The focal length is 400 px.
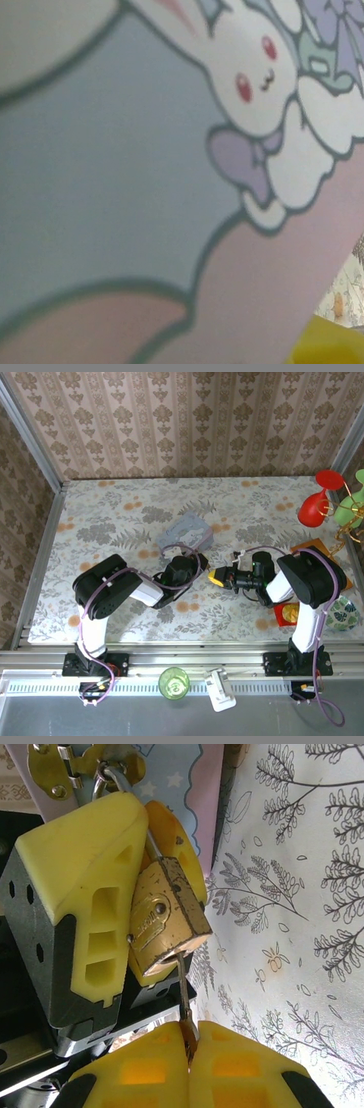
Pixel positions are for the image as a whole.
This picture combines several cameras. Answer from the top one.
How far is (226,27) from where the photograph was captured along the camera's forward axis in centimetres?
5.6

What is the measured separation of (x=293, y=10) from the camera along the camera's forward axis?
64mm

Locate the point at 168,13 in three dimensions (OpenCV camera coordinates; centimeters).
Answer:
(-0.2, -2.2, 5.1)

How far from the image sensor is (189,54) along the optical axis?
0.052 metres

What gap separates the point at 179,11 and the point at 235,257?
3.4 centimetres

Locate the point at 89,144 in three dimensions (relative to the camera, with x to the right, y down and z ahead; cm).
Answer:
(-1.0, -0.4, 4.6)

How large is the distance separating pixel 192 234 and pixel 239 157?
0.51 inches

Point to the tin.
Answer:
(60, 186)

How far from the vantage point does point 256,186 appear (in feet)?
0.186

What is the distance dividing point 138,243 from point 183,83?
0.83 inches

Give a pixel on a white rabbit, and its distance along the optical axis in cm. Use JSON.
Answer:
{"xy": [250, 74], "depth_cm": 5.7}

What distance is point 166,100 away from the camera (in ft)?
0.165

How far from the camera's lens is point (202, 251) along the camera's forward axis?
5.2cm

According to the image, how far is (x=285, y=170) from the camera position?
0.195 feet

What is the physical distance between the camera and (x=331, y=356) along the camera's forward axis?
0.219ft
